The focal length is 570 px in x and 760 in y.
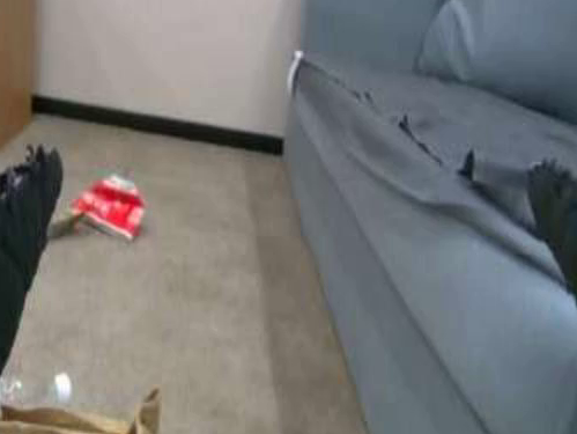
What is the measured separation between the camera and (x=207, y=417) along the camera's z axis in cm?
76.6

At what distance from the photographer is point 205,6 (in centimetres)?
176.9

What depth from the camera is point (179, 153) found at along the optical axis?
172.4cm

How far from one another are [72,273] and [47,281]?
0.049m

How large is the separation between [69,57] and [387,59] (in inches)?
39.59

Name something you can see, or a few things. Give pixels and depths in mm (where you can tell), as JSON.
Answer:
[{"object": "clear bottle", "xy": [27, 392]}, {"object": "red packet", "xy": [110, 207], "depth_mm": 1179}, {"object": "sofa", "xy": [442, 251], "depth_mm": 553}, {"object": "carpet", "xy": [211, 299], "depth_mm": 1026}]

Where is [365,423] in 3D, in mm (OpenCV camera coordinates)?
(108, 220, 823)

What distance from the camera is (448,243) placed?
0.547 metres

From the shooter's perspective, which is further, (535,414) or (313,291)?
(313,291)

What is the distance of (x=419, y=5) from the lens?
1.663 meters

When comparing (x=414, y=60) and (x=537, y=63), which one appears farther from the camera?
(x=414, y=60)

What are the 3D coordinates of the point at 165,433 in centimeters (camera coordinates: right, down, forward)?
(-16.0, 20.9, 72.3)

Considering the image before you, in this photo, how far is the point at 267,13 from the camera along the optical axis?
5.907 feet

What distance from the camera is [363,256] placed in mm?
824

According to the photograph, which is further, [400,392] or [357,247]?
[357,247]

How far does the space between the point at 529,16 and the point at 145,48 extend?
112.2 centimetres

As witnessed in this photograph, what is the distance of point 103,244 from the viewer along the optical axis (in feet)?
3.639

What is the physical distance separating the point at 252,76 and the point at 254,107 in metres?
0.077
